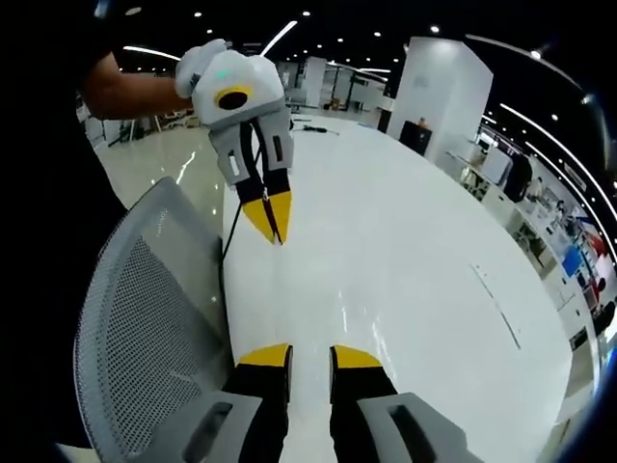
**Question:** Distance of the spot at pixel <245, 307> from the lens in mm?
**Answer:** 275

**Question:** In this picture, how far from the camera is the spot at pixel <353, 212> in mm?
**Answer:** 485

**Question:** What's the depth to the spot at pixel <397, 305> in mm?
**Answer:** 315

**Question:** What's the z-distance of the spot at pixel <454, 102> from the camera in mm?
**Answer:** 1530

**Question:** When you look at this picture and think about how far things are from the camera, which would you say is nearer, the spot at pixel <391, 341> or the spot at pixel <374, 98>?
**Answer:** spot at pixel <391, 341>

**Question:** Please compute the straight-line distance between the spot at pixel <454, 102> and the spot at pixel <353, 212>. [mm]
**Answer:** 2597

